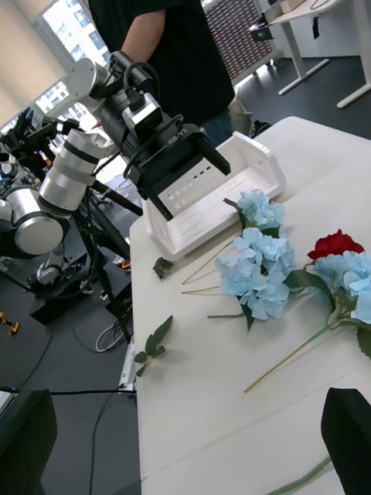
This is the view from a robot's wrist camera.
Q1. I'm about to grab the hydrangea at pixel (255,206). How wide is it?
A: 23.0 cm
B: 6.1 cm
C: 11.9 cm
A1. B

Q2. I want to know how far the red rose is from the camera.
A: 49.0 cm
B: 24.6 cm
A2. A

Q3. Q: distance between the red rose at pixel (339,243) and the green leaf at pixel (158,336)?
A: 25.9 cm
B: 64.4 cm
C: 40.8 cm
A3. C

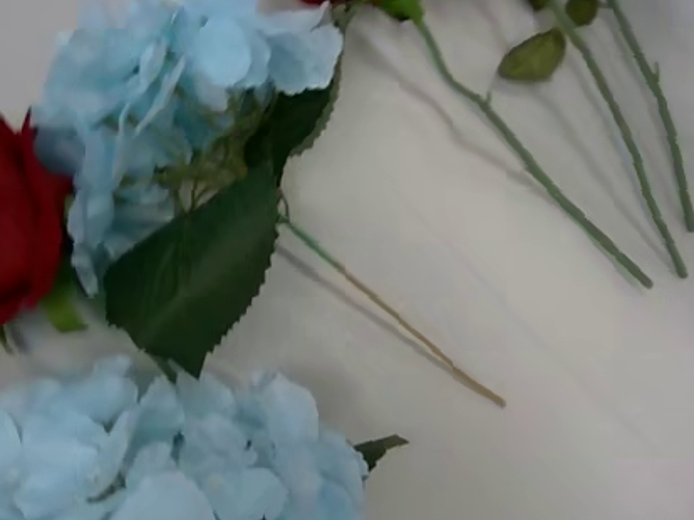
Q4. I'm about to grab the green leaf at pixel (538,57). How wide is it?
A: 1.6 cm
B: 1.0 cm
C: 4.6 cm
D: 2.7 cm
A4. D

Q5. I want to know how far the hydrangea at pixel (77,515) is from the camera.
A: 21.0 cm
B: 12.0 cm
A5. A

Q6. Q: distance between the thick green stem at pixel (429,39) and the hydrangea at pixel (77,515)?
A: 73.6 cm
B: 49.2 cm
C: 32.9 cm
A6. C

